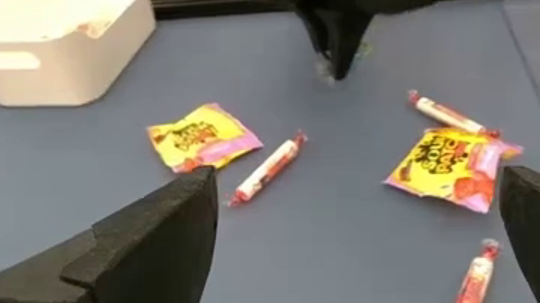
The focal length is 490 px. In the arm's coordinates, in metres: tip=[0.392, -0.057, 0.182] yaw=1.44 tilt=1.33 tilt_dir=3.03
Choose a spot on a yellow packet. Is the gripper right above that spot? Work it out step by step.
Yellow packet: at (207, 138)
Spot straight below the gripper: below the picture
Offset right in the picture ≈ -0.116 m
Offset up in the picture ≈ 0.248 m
Picture right, in the arm's axes = (cos(yaw), sin(yaw)) = (cos(1.44), sin(1.44)) = (0.130, 0.991)
Picture up, in the arm's axes = (-sin(yaw), cos(yaw)) = (-0.991, 0.130)
Move = offset right × picture right + offset up × picture up = -0.116 × (0.130, 0.991) + 0.248 × (-0.991, 0.130) = (-0.261, -0.083) m
New position = tip + move = (0.392, -0.057) + (-0.261, -0.083) = (0.131, -0.140) m
Length of the move = √((-0.261)² + (-0.083)²) = 0.274 m
Lined up (within 0.02 m)? 0.274 ≥ 0.02, so no
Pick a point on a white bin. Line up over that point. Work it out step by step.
White bin: at (47, 45)
Spot straight below the gripper: below the picture
Offset right in the picture ≈ -0.266 m
Offset up in the picture ≈ 0.323 m
Picture right, in the arm's axes = (cos(yaw), sin(yaw)) = (cos(1.44), sin(1.44)) = (0.130, 0.991)
Picture up, in the arm's axes = (-sin(yaw), cos(yaw)) = (-0.991, 0.130)
Move = offset right × picture right + offset up × picture up = -0.266 × (0.130, 0.991) + 0.323 × (-0.991, 0.130) = (-0.355, -0.222) m
New position = tip + move = (0.392, -0.057) + (-0.355, -0.222) = (0.037, -0.279) m
Length of the move = √((-0.355)² + (-0.222)²) = 0.419 m
Lined up before moving (within 0.02 m)? 0.419 ≥ 0.02, so no
